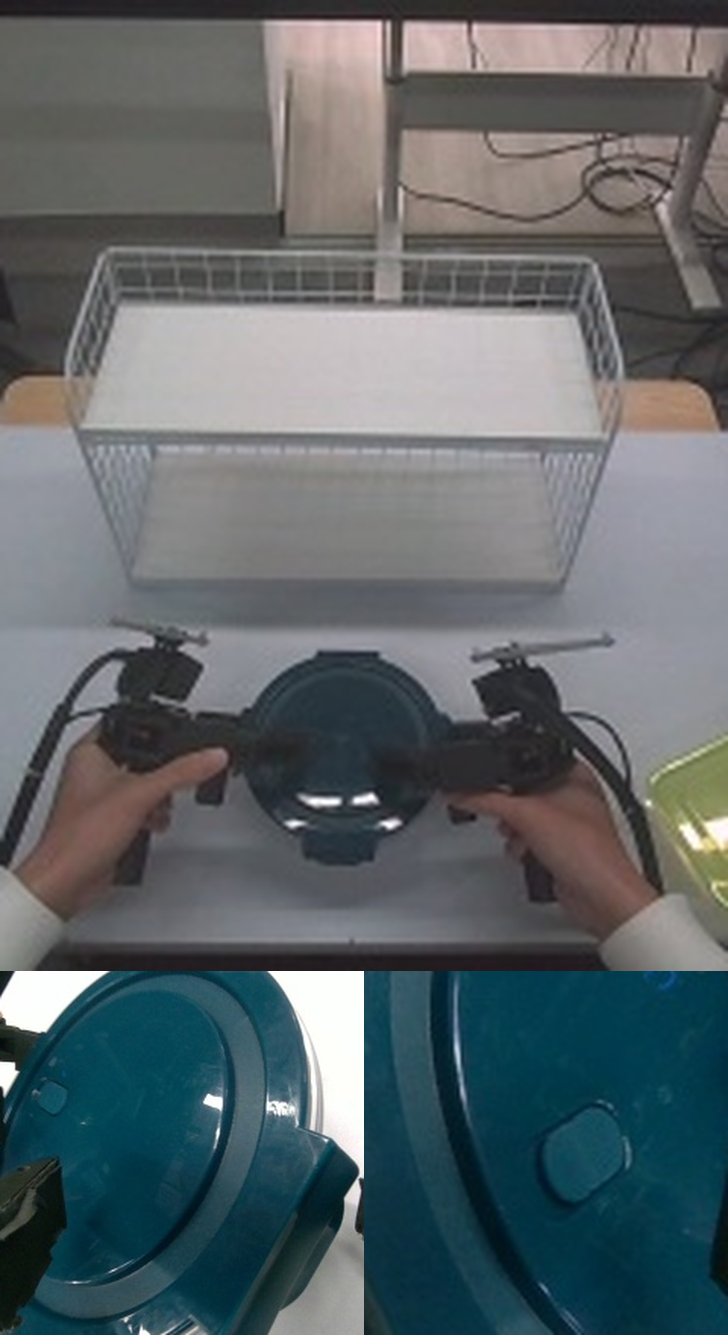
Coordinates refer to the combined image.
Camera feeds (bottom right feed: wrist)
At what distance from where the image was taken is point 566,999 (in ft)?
0.377

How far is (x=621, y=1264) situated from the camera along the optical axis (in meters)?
0.108

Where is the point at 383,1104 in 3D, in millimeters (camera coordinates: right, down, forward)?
(-20, -6, 80)

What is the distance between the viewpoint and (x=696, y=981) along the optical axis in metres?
0.153

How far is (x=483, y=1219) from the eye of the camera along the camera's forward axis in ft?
0.294

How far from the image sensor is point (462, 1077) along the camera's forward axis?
9.1 centimetres

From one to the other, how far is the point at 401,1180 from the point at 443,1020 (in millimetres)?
26

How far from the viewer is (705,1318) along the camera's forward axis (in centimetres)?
12.2

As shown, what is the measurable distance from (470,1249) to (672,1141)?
55 millimetres

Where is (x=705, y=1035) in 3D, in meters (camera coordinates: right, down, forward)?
(0.033, -0.025, 0.151)

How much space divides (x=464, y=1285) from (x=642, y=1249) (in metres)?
0.039

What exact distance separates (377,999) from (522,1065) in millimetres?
26

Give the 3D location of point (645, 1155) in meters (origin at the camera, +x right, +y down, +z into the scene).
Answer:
(0.017, 0.001, 0.122)

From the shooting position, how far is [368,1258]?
0.073m

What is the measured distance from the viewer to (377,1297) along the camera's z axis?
73mm

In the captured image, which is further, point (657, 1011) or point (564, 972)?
point (657, 1011)

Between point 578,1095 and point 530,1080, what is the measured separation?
12mm

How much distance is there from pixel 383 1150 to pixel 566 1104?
3.8 centimetres

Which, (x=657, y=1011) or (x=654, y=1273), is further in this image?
(x=657, y=1011)

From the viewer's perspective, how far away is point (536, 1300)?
0.303 ft
